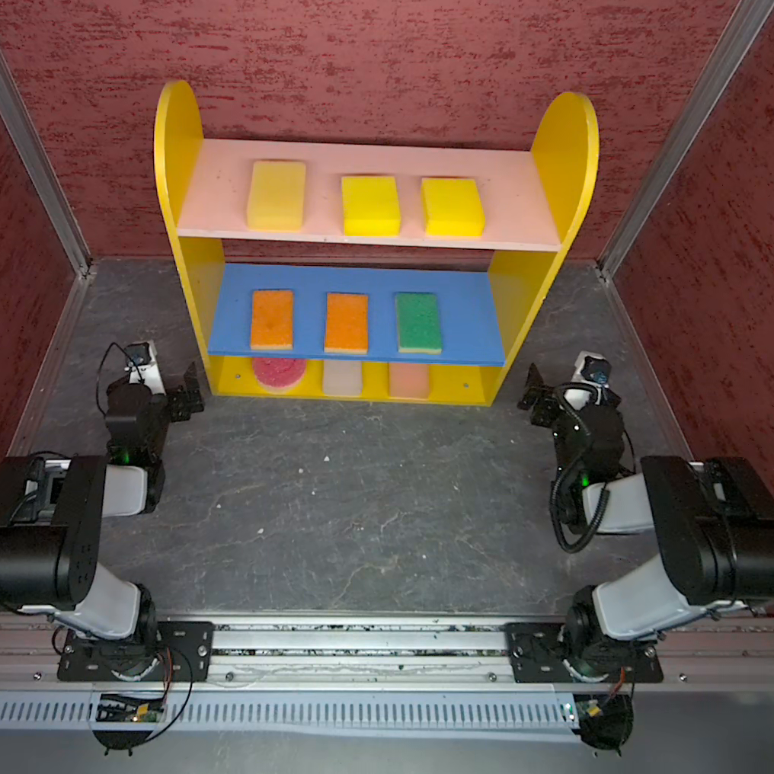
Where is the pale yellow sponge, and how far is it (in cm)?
(275, 203), 69.9 cm
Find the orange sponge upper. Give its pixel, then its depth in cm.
(272, 311), 94.2 cm
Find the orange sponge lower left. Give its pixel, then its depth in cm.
(345, 331), 91.4 cm
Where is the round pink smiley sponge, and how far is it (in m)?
(274, 372), 0.997 m
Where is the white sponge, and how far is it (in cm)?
(344, 379), 100.1 cm
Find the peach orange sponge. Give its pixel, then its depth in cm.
(407, 381), 100.0 cm
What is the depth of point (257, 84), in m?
0.946
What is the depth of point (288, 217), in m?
0.696
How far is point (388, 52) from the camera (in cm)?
90.2
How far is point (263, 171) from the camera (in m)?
0.742
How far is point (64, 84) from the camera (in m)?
0.959
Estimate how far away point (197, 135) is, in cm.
82.4
